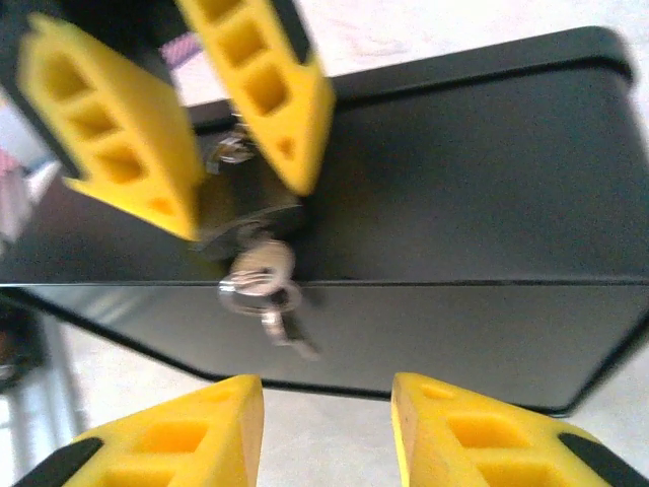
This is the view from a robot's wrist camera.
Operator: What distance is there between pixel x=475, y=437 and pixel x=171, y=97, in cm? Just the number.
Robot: 13.6
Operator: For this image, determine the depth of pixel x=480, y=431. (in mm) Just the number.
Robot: 71
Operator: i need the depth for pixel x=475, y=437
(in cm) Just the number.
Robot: 7.2
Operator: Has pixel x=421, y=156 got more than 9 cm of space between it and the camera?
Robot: yes
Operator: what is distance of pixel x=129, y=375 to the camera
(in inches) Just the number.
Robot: 13.0
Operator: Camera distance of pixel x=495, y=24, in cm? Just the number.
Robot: 42.2
